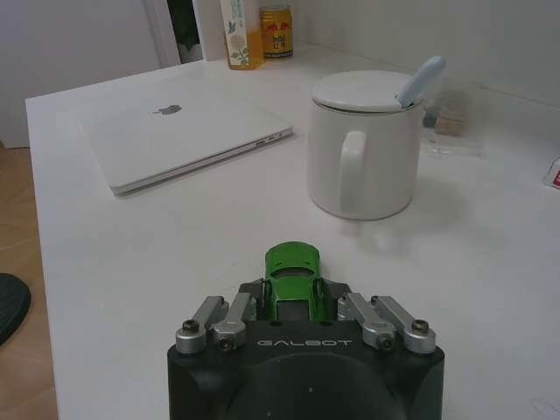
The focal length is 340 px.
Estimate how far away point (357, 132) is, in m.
0.223
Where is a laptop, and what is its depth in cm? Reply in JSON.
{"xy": [179, 136], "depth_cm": 38.9}
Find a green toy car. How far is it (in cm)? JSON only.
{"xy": [293, 280], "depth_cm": 20.3}
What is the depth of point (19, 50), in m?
1.772
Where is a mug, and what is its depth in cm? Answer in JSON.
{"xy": [360, 145], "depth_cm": 21.4}
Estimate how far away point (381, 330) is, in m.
0.126
